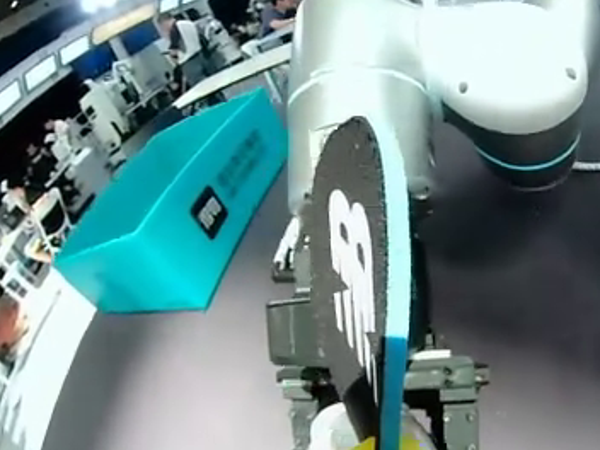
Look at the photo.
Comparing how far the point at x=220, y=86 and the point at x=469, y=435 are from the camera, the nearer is the point at x=469, y=435.
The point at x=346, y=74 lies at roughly 21 centimeters from the camera.
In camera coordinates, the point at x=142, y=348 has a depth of 46 centimeters.
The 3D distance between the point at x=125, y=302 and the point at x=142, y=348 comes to 9 centimeters.
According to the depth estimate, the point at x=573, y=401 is 18 centimeters from the camera.
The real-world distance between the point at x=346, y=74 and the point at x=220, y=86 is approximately 203 centimeters.
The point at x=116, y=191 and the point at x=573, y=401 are 76 centimeters apart.
